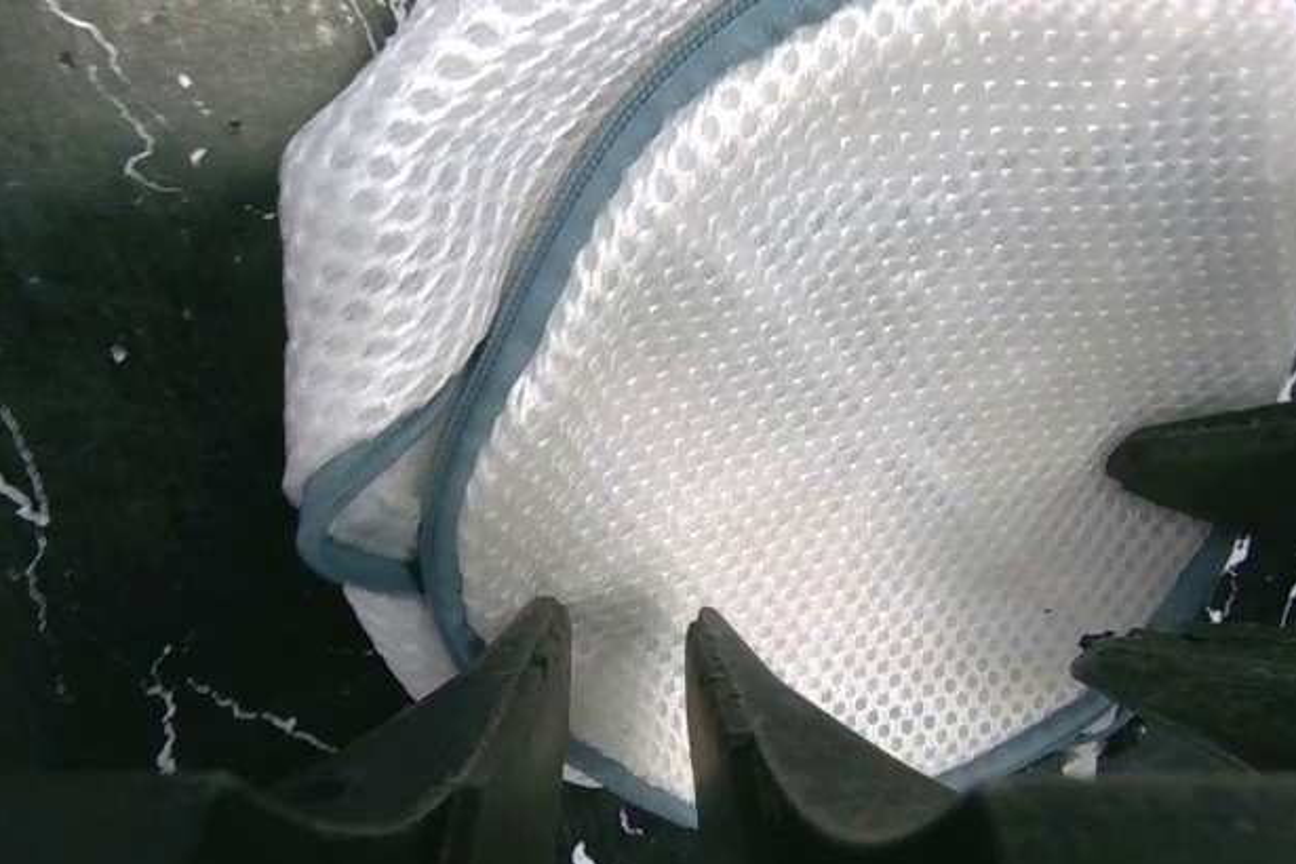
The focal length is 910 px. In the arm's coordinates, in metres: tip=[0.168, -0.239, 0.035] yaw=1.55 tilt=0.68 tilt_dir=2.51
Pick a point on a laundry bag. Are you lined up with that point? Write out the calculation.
Laundry bag: pixel (768, 272)
Where the gripper would land if lowered vertically: (616, 616)
Gap right in the picture: about 0.021 m
Gap up in the picture: about 0.055 m
Picture right, in the arm's axes = (cos(yaw), sin(yaw)) = (cos(1.55), sin(1.55)) = (0.021, 1.000)
Picture up, in the arm's axes = (-sin(yaw), cos(yaw)) = (-1.000, 0.021)
Move = gap right * picture right + gap up * picture up = 0.021 * (0.021, 1.000) + 0.055 * (-1.000, 0.021) = (-0.055, 0.022) m
Target = tip + move = (0.168, -0.239) + (-0.055, 0.022) = (0.113, -0.217) m
Length of the move = sqrt((-0.055)^2 + 0.022^2) = 0.059 m
Lined up (within 0.02 m)? 0.059 >= 0.02, so no
